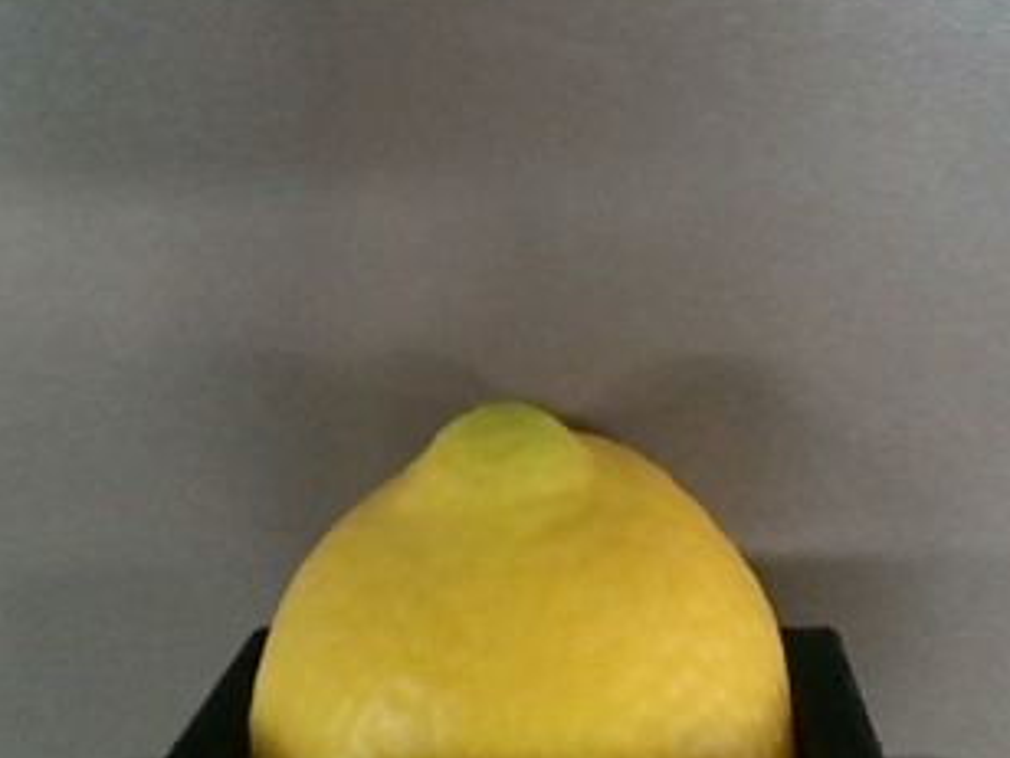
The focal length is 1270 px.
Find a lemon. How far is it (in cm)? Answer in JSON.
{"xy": [523, 743], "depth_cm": 11.7}
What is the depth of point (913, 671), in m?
0.168
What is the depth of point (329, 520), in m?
0.167
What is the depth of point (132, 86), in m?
0.156
